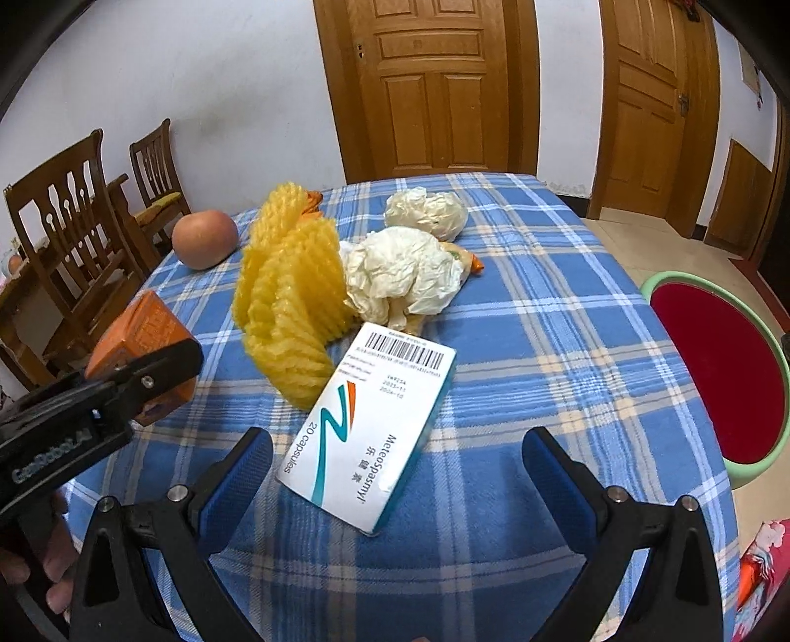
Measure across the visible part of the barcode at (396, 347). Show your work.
Real size: about 3.7 cm
Edge pixels: (369, 338), (441, 362)
Apparent size = sqrt((441 - 369)^2 + (362 - 338)^2) = 76 px
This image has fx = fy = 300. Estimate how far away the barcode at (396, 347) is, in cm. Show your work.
Distance = focal length * real size / apparent size = 300 * 3.7 / 76 = 14.6 cm
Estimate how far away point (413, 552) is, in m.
0.105
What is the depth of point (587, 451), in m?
0.121
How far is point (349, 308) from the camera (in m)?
0.159
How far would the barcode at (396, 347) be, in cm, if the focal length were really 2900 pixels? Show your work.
Distance = focal length * real size / apparent size = 2900 * 3.7 / 76 = 141.2 cm
